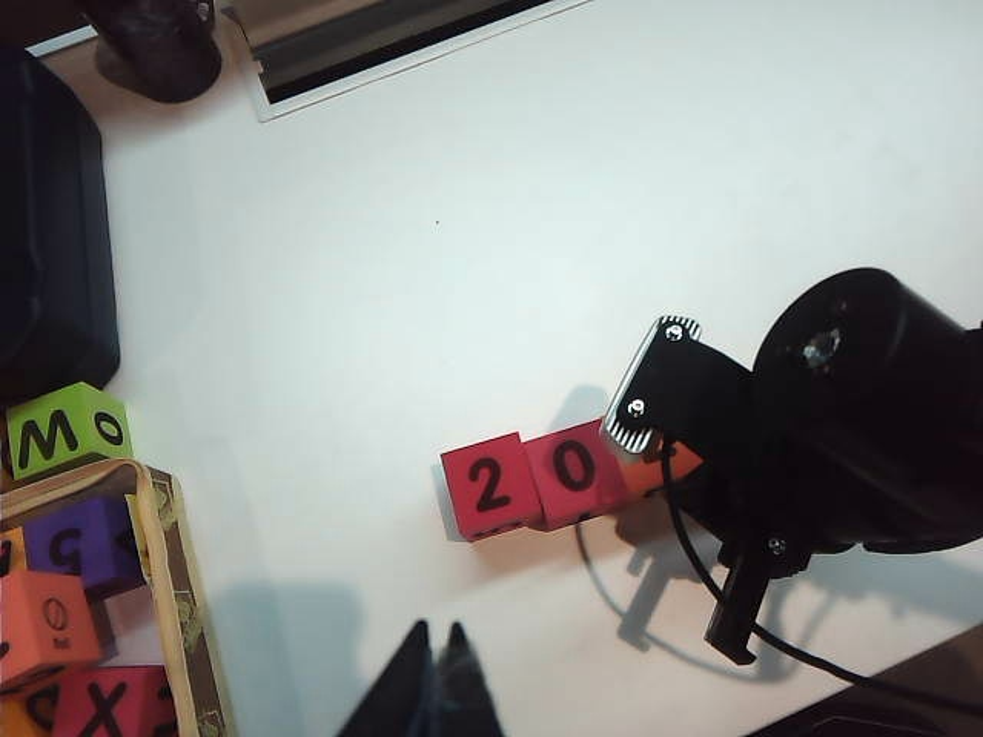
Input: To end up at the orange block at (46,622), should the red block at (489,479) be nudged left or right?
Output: left
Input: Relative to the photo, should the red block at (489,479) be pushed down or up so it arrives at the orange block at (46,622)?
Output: down
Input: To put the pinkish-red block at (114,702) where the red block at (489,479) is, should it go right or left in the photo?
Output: right
